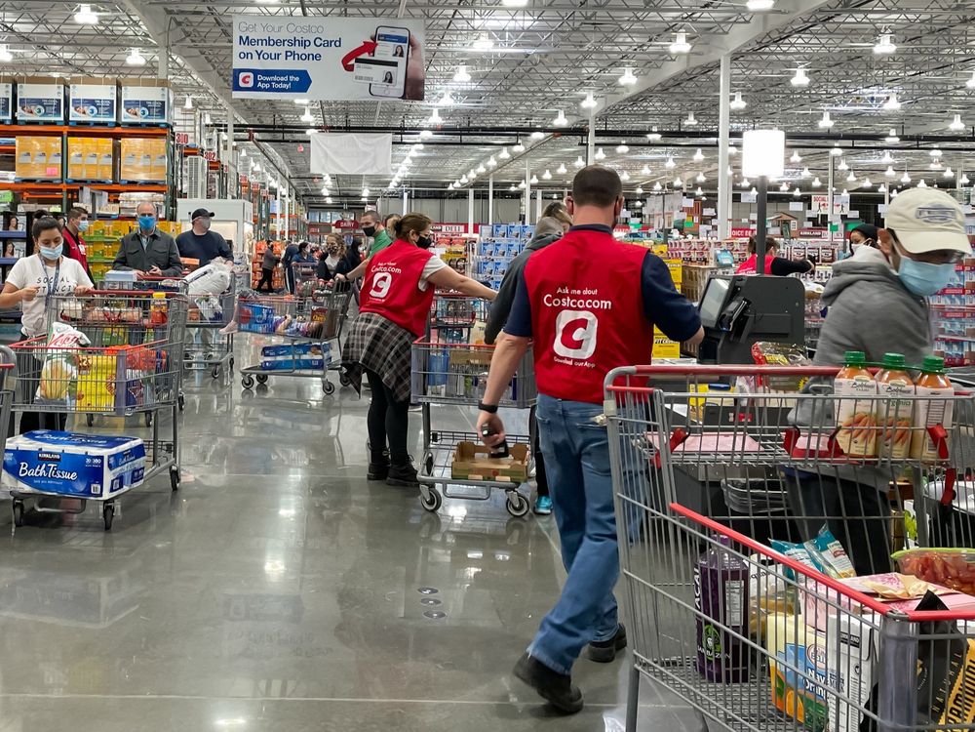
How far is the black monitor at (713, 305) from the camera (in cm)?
504.7
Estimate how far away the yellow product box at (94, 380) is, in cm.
555.5
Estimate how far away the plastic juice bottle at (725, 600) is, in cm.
240.4
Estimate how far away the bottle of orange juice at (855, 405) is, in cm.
244.7
